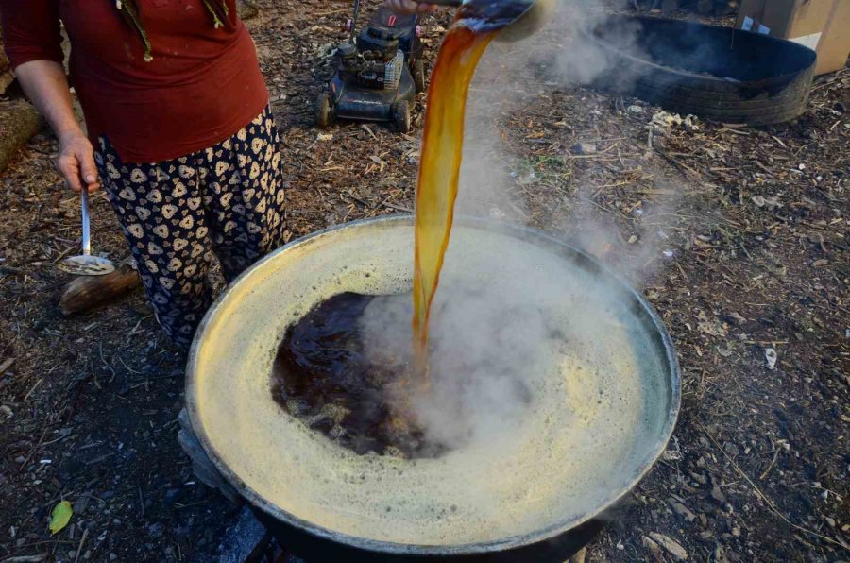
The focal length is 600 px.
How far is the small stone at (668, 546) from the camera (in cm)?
235.5
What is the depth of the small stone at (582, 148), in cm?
460.5
